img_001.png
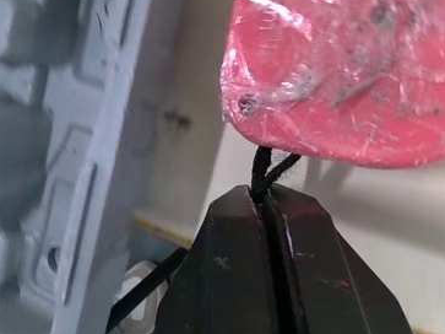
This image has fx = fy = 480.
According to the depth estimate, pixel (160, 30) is 0.11 m from the camera.
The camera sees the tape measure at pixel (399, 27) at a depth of 0.08 m.
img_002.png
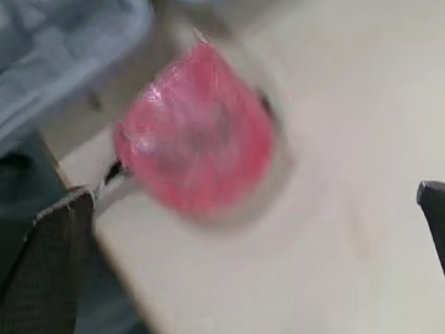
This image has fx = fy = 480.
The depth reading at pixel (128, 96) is 0.21 m.
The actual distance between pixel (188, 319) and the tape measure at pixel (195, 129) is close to 0.08 m.
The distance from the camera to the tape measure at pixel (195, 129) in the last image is 0.19 m.
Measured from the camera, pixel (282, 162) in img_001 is 0.10 m away.
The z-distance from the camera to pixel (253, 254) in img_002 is 0.20 m.
